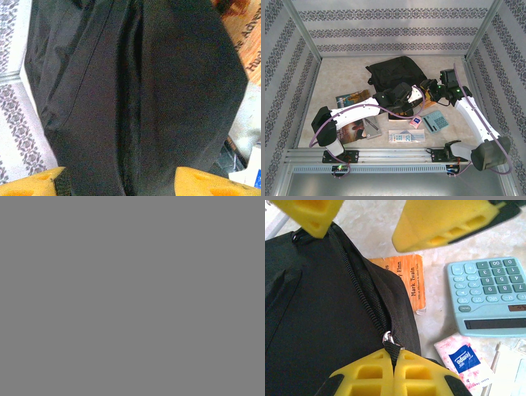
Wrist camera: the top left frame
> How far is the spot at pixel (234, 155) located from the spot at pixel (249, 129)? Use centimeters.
Around 3.8 centimeters.
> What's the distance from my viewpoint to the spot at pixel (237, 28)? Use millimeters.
I'd estimate 208 millimeters.
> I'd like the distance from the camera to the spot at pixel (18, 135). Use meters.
It's roughly 0.764 meters from the lens.
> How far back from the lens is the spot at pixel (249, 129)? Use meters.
Roughly 0.243 meters from the viewpoint.
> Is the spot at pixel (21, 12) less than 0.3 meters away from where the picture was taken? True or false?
False.
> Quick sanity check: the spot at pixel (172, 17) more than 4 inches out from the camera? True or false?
True.
